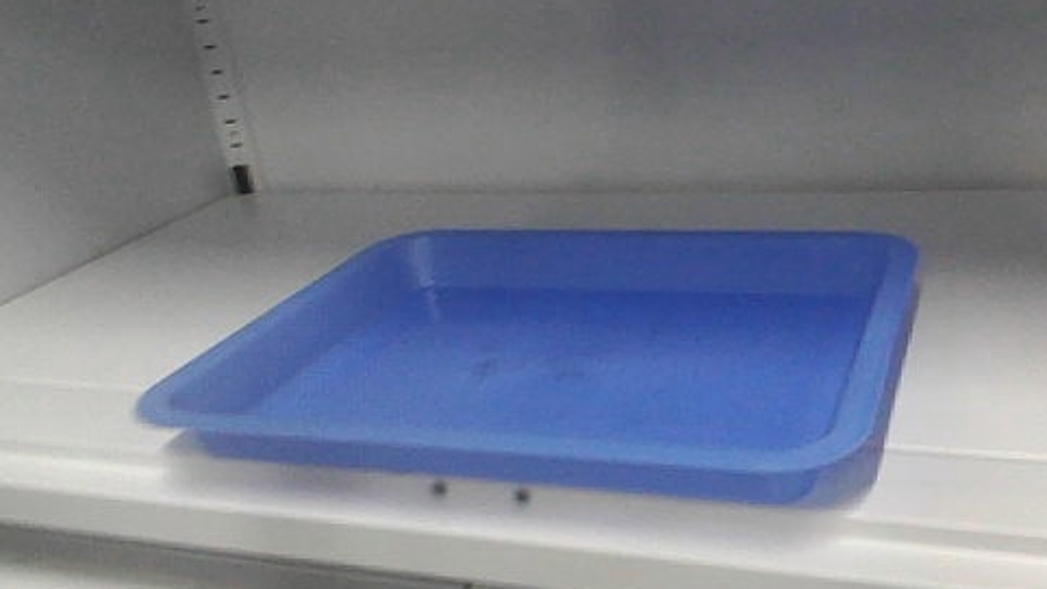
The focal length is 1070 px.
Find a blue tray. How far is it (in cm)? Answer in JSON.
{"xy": [713, 366], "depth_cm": 52.4}
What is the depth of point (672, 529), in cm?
41.7
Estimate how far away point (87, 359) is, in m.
0.633
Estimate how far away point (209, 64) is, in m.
0.865
